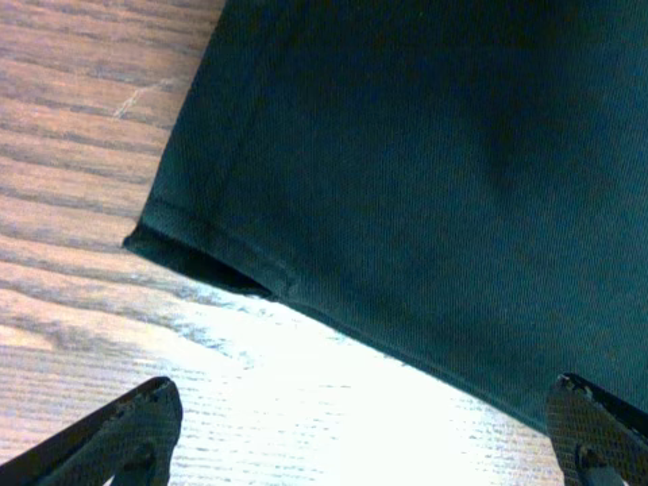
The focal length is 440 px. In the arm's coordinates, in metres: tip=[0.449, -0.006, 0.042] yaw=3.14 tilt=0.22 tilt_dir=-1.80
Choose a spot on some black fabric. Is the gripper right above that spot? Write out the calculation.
Black fabric: at (483, 174)
Where the gripper would land: (354, 309)
Offset right in the picture ≈ 0.039 m
Offset up in the picture ≈ 0.044 m
Picture right, in the arm's axes = (cos(yaw), sin(yaw)) = (cos(3.14), sin(3.14)) = (-1.000, 0.002)
Picture up, in the arm's axes = (-sin(yaw), cos(yaw)) = (-0.002, -1.000)
Move = offset right × picture right + offset up × picture up = 0.039 × (-1.000, 0.002) + 0.044 × (-0.002, -1.000) = (-0.039, -0.044) m
New position = tip + move = (0.449, -0.006) + (-0.039, -0.044) = (0.410, -0.050) m
Length of the move = √((-0.039)² + (-0.044)²) = 0.059 m
Lined up (within 0.02 m)? 0.059 ≥ 0.02, so no
